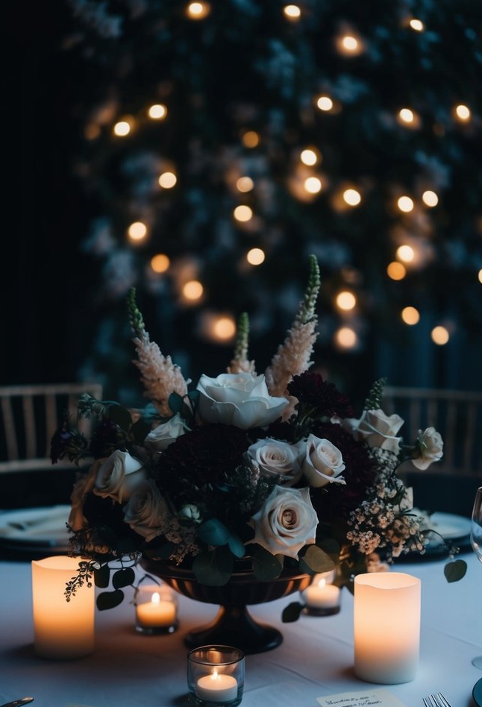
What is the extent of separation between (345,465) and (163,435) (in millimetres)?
230

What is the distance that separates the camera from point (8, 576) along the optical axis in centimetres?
145

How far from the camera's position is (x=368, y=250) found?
3.14 meters

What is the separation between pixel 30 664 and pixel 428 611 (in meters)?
0.58

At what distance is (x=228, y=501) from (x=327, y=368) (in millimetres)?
2175

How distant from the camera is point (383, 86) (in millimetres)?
3166

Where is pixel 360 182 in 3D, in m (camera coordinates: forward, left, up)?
(3.15, -0.42, 0.61)

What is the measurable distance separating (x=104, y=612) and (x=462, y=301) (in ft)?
6.85

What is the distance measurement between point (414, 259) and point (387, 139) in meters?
0.43

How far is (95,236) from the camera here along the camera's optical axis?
10.1ft

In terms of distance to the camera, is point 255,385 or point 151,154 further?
point 151,154

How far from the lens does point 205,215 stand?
311 cm

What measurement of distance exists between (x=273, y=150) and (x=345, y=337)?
2.33 feet

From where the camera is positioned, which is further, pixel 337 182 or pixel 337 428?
pixel 337 182

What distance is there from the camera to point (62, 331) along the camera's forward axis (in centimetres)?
327

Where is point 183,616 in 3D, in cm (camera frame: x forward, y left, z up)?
(129, 9, -39)

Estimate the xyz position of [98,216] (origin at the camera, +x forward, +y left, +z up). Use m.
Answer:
(3.23, 0.52, 0.50)

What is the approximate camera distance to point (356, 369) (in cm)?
324

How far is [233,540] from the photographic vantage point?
39.0 inches

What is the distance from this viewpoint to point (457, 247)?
307 cm

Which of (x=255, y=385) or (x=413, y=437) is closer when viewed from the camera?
(x=255, y=385)
